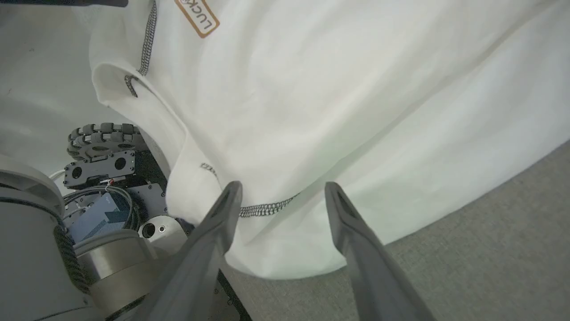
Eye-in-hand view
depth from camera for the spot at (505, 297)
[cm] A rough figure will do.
12 centimeters
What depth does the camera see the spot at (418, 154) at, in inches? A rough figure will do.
6 inches
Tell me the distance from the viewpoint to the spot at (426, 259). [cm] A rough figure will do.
13 centimeters
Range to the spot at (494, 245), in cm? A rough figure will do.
12 centimeters
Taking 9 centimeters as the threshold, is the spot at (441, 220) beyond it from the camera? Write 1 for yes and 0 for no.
1
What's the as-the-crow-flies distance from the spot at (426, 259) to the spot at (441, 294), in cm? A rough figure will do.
2 centimeters
